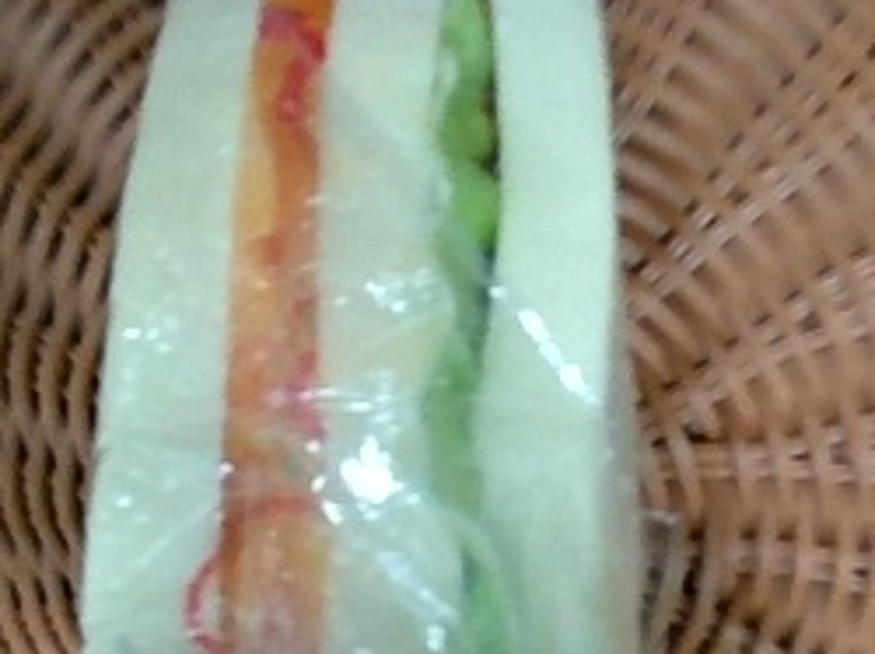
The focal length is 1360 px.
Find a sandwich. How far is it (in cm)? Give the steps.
Pixel: (365, 564)
Opposite edges: (82, 615), (635, 615)
Apparent span = 635 - 82 = 553 px
Real span ~ 4.6 cm
Depth = focal length * real span / apparent span = 1360 * 4.6 / 553 = 11.3 cm
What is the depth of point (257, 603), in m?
0.111
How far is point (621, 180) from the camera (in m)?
0.188
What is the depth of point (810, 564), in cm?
19.8
